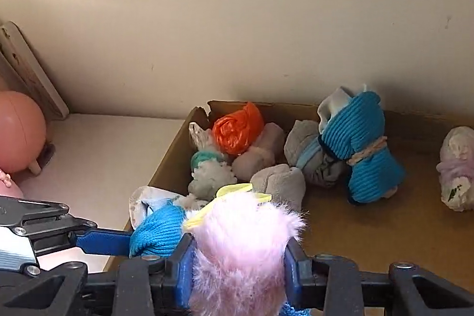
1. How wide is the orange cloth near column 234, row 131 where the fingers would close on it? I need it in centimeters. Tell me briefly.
Around 4.4 cm across.
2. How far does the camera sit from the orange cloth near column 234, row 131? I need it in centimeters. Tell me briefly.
I'd say 29.3 cm.
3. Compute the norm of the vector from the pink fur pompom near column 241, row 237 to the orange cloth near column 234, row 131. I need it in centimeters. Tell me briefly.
I get 17.6 cm.
